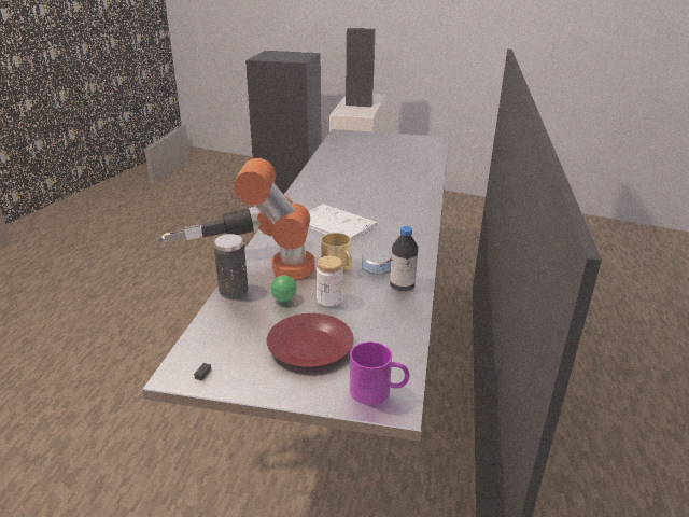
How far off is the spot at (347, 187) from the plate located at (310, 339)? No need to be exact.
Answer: About 3ft
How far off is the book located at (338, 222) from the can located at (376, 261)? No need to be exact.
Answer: About 1ft
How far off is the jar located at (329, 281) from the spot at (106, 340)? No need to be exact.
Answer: About 5ft
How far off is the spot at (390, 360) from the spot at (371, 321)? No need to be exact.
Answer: About 1ft
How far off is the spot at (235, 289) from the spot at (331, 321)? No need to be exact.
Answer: About 1ft
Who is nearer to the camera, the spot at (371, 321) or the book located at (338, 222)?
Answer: The spot at (371, 321)
